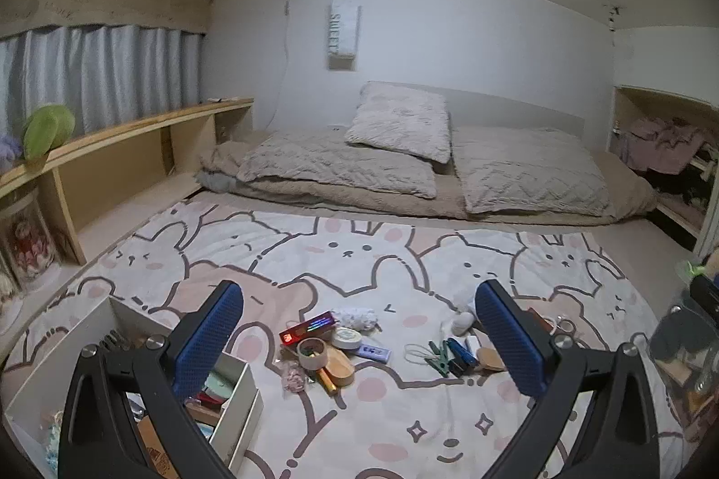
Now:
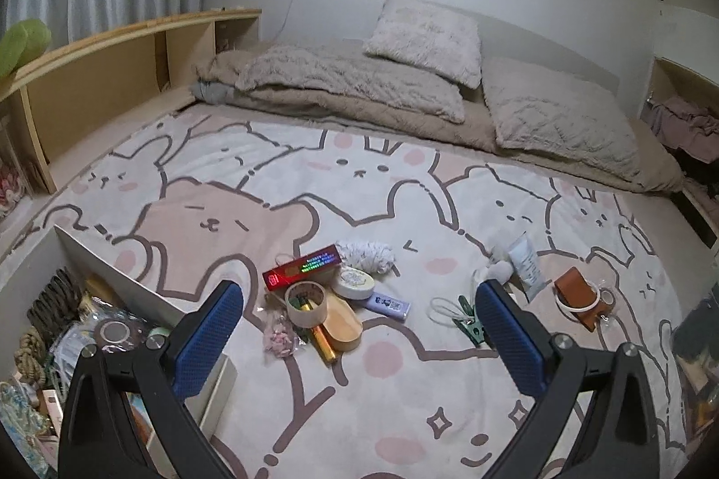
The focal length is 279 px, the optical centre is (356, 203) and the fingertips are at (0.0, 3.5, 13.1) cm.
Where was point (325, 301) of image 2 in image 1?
[326, 351]
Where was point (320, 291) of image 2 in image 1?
[321, 344]
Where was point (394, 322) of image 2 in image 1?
[378, 364]
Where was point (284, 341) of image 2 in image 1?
[297, 381]
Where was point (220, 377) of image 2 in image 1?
[253, 406]
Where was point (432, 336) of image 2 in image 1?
[408, 372]
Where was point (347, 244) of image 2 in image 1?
[340, 311]
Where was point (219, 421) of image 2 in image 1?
[252, 438]
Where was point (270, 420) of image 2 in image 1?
[290, 435]
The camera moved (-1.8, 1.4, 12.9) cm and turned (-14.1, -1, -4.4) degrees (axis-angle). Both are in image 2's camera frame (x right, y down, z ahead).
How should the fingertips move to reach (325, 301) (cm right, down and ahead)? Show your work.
Match in image 1: (326, 351)
Lens distortion: too large to triangulate
Estimated depth ≈ 27.8 cm
Right of the camera ≈ -3.2 cm
Down from the camera ≈ 10.2 cm
From the fingertips = (right, down, depth) − fingertips = (-3.2, 10.2, 27.8) − (0.0, 3.5, 13.1) = (-3.2, 6.7, 14.7) cm
Between the fingers? no
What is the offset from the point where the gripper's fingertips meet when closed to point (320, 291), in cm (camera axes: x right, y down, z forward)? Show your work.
Match in image 1: (321, 344)
Lens distortion: too large to triangulate
Estimated depth ≈ 29.1 cm
Right of the camera ≈ -3.9 cm
Down from the camera ≈ 9.6 cm
From the fingertips = (right, down, depth) − fingertips = (-3.9, 9.6, 29.1) − (0.0, 3.5, 13.1) = (-3.9, 6.1, 16.0) cm
Between the fingers? no
